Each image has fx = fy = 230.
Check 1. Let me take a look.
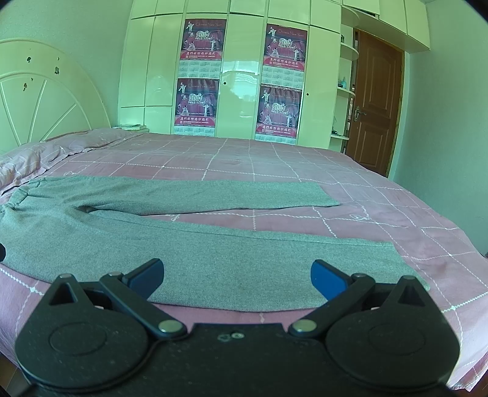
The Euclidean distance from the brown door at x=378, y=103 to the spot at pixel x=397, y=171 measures 0.93 m.
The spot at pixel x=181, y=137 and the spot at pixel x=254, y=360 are 1.44 m apart.
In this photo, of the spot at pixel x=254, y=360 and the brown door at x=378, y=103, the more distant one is the brown door at x=378, y=103.
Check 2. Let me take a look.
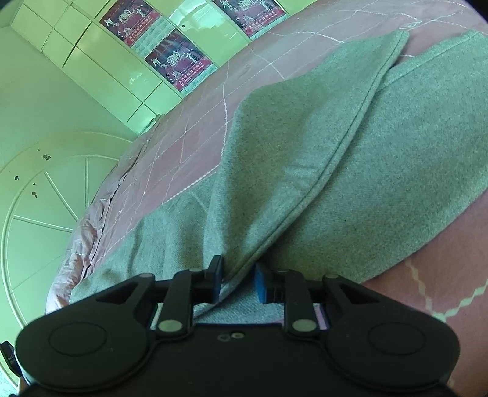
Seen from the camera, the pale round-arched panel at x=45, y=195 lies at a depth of 0.95 m.
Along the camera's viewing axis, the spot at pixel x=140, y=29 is 1.27 m out.
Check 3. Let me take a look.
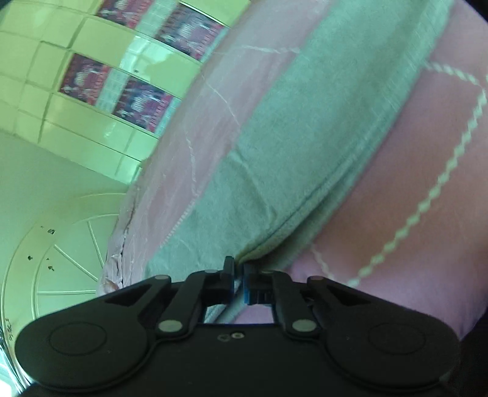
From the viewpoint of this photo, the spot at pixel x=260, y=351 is 0.05 m away.
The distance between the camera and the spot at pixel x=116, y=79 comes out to 1.46 m.
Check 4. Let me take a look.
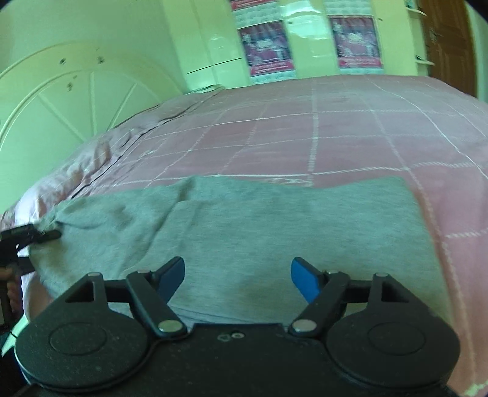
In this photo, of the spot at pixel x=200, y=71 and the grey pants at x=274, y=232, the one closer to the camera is the grey pants at x=274, y=232.
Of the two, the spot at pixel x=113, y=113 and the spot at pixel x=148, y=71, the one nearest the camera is the spot at pixel x=113, y=113.
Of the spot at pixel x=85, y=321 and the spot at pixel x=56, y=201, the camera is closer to the spot at pixel x=85, y=321.
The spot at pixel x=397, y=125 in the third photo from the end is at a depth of 0.12 m.
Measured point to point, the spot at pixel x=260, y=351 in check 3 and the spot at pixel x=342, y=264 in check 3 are 0.09 m apart.
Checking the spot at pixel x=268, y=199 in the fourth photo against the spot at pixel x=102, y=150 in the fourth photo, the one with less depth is the spot at pixel x=268, y=199 in the fourth photo.
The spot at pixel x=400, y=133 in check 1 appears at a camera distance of 2.33 m.
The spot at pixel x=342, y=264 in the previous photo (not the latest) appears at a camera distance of 0.13 m.
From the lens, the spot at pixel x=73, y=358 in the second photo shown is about 0.04 m away.
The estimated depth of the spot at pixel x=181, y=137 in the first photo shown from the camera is 1.35 m.
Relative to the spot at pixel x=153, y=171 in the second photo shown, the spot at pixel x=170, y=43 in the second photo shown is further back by 0.77 m.
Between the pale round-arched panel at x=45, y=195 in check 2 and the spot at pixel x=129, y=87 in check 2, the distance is 1.21 m.
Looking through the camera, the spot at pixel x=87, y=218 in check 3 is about 1.41 m away.
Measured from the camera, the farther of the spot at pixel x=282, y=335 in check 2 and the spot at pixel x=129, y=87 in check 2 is the spot at pixel x=129, y=87 in check 2.
